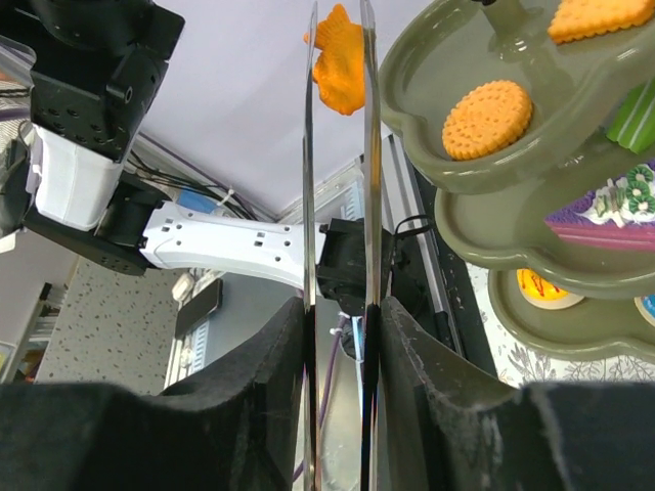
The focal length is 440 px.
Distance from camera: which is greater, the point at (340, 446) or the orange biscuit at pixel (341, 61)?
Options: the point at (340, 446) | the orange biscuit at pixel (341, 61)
the point at (340, 446)

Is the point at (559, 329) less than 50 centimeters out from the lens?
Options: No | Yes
Yes

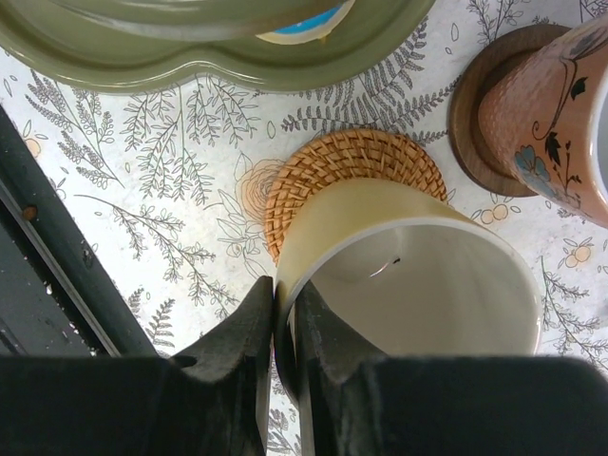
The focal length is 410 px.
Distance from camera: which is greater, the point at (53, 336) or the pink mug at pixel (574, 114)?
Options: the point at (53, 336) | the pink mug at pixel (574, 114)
the point at (53, 336)

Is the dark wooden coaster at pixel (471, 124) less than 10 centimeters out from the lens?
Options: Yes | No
No

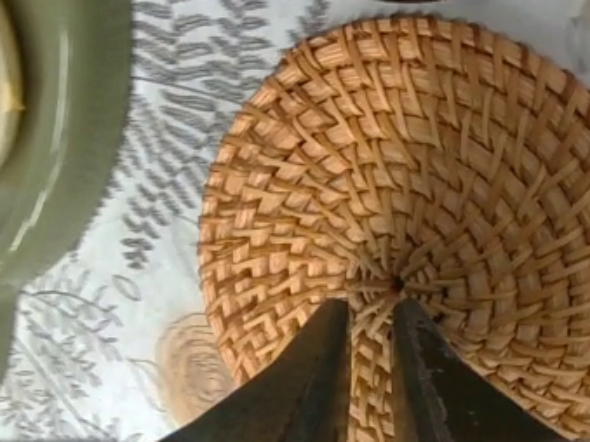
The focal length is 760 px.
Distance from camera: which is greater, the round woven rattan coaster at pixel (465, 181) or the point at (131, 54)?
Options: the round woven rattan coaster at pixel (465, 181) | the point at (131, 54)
the point at (131, 54)

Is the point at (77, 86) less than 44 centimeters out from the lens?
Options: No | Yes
Yes

